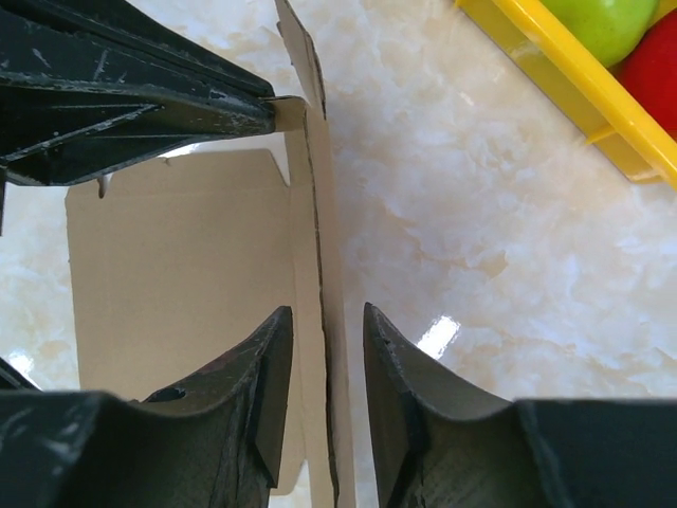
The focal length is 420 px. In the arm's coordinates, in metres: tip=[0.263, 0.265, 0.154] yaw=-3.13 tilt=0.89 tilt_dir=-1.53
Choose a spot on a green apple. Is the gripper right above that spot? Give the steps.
Green apple: pixel (609, 26)
Going straight down, the gripper lands at: (337, 290)
Offset right in the image ≈ 0.147 m
Offset up in the image ≈ 0.146 m
Image right, in the arm's axes = (cos(yaw), sin(yaw)) = (cos(-3.13), sin(-3.13)) = (-1.000, -0.012)
Image up, in the arm's axes = (-sin(yaw), cos(yaw)) = (0.012, -1.000)
Move = offset right × image right + offset up × image up = 0.147 × (-1.000, -0.012) + 0.146 × (0.012, -1.000) = (-0.145, -0.148) m
New position = tip + move = (0.263, 0.265) + (-0.145, -0.148) = (0.118, 0.117) m
Length of the move = √((-0.145)² + (-0.148)²) = 0.207 m
Lined up (within 0.02 m)? 0.207 ≥ 0.02, so no
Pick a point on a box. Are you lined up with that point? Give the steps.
Box: pixel (198, 242)
Going straight down, the gripper lands at: (337, 290)
Offset right in the image ≈ -0.099 m
Offset up in the image ≈ 0.033 m
Image right, in the arm's axes = (cos(yaw), sin(yaw)) = (cos(-3.13), sin(-3.13)) = (-1.000, -0.012)
Image up, in the arm's axes = (-sin(yaw), cos(yaw)) = (0.012, -1.000)
Move = offset right × image right + offset up × image up = -0.099 × (-1.000, -0.012) + 0.033 × (0.012, -1.000) = (0.099, -0.032) m
New position = tip + move = (0.263, 0.265) + (0.099, -0.032) = (0.362, 0.233) m
Length of the move = √(0.099² + (-0.032)²) = 0.104 m
Lined up (within 0.02 m)? 0.104 ≥ 0.02, so no
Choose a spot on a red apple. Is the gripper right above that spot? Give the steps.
Red apple: pixel (647, 76)
Going straight down, the gripper lands at: (337, 290)
Offset right in the image ≈ 0.174 m
Offset up in the image ≈ 0.124 m
Image right, in the arm's axes = (cos(yaw), sin(yaw)) = (cos(-3.13), sin(-3.13)) = (-1.000, -0.012)
Image up, in the arm's axes = (-sin(yaw), cos(yaw)) = (0.012, -1.000)
Move = offset right × image right + offset up × image up = 0.174 × (-1.000, -0.012) + 0.124 × (0.012, -1.000) = (-0.173, -0.126) m
New position = tip + move = (0.263, 0.265) + (-0.173, -0.126) = (0.090, 0.139) m
Length of the move = √((-0.173)² + (-0.126)²) = 0.214 m
Lined up (within 0.02 m)? 0.214 ≥ 0.02, so no
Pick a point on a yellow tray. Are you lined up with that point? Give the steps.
Yellow tray: pixel (567, 73)
Going straight down, the gripper lands at: (337, 290)
Offset right in the image ≈ 0.127 m
Offset up in the image ≈ 0.124 m
Image right, in the arm's axes = (cos(yaw), sin(yaw)) = (cos(-3.13), sin(-3.13)) = (-1.000, -0.012)
Image up, in the arm's axes = (-sin(yaw), cos(yaw)) = (0.012, -1.000)
Move = offset right × image right + offset up × image up = 0.127 × (-1.000, -0.012) + 0.124 × (0.012, -1.000) = (-0.126, -0.126) m
New position = tip + move = (0.263, 0.265) + (-0.126, -0.126) = (0.137, 0.139) m
Length of the move = √((-0.126)² + (-0.126)²) = 0.178 m
Lined up (within 0.02 m)? 0.178 ≥ 0.02, so no
